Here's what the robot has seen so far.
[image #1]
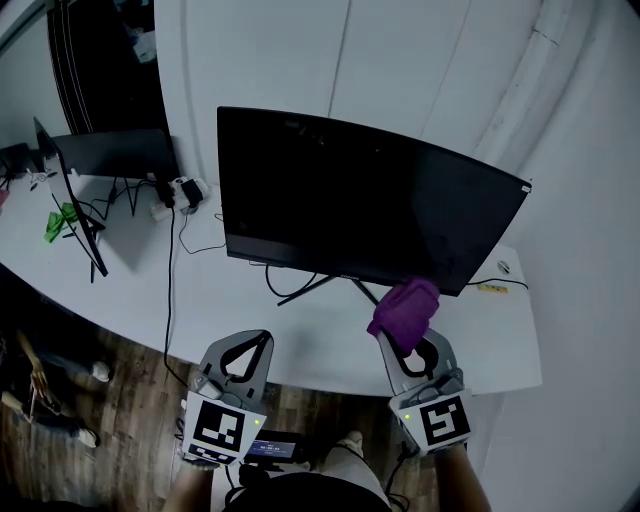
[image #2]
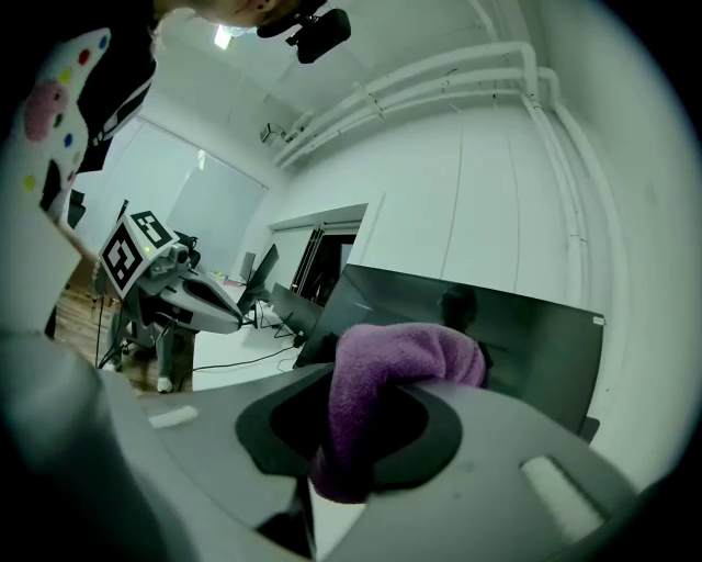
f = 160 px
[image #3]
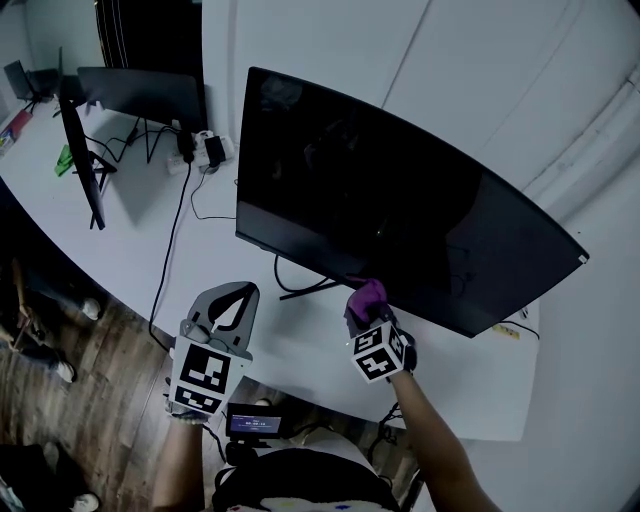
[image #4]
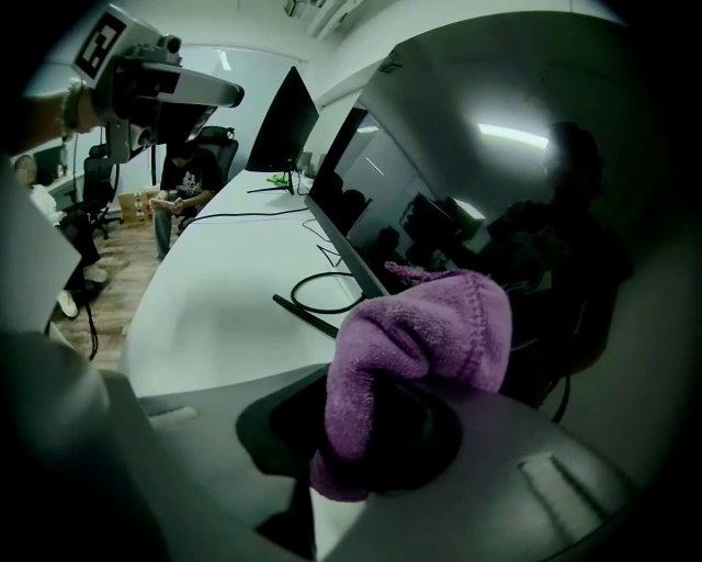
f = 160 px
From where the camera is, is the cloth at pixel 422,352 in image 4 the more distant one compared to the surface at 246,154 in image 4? no
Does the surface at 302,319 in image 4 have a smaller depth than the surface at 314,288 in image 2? yes
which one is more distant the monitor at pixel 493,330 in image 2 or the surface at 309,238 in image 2 the surface at 309,238 in image 2
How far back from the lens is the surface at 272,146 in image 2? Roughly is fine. ~2.3m
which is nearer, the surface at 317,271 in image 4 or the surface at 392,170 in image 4 the surface at 392,170 in image 4
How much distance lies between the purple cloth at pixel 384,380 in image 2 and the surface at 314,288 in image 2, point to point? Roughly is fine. ~1.8m
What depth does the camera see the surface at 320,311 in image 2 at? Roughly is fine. ~0.9m
